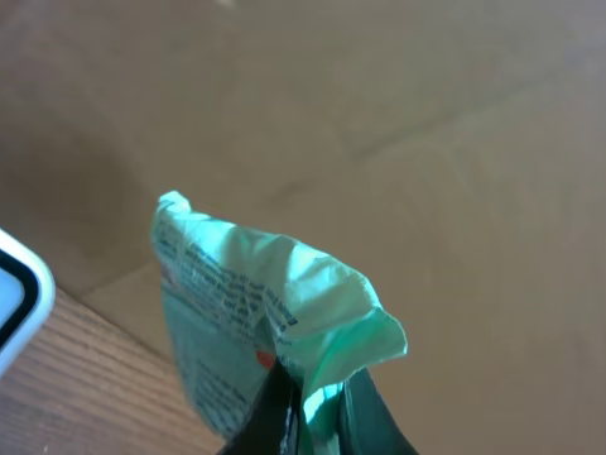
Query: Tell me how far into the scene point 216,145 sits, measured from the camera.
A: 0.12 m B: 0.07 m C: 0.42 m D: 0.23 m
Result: D
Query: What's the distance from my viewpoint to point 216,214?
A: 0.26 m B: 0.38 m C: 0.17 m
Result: A
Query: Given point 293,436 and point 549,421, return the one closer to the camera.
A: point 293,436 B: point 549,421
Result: A
